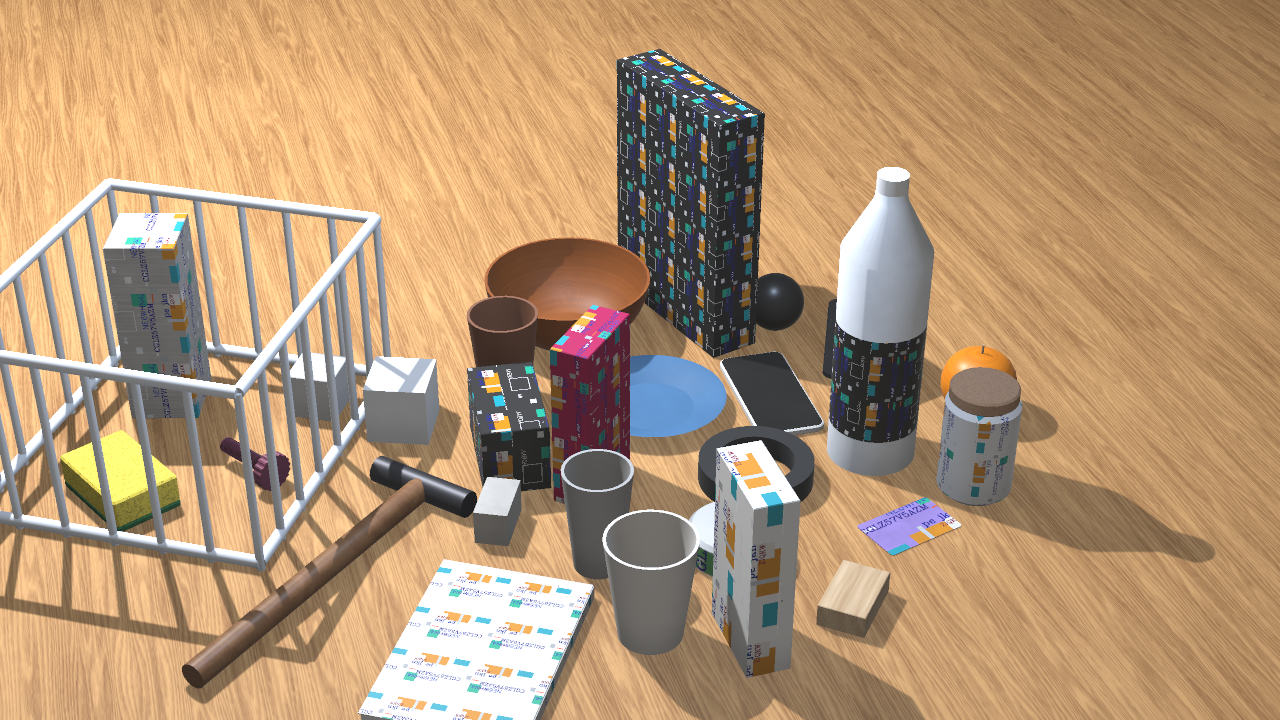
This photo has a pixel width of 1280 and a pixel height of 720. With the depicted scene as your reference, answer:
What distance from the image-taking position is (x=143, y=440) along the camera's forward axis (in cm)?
169.5

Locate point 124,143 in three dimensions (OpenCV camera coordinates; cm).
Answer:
(-67.9, -28.5, 249.2)

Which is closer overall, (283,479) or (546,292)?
(283,479)

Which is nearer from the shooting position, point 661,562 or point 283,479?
point 661,562

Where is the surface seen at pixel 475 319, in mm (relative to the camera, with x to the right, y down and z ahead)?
(-169, -42, 1950)

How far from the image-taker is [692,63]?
271.6 cm

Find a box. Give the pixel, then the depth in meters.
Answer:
(509, 424), 1.817 meters

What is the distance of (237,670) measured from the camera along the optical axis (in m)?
1.631

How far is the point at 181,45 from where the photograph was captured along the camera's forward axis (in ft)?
9.070

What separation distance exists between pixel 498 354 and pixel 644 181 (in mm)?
283

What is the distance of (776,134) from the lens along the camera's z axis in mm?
2521

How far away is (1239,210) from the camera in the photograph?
2.344m

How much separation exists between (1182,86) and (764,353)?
37.39 inches

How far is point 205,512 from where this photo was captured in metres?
1.723

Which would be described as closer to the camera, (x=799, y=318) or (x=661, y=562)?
(x=661, y=562)

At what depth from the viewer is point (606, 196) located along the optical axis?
237.0 centimetres

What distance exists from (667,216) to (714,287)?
101 mm

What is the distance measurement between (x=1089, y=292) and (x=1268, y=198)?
357 millimetres

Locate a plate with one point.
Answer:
(672, 396)
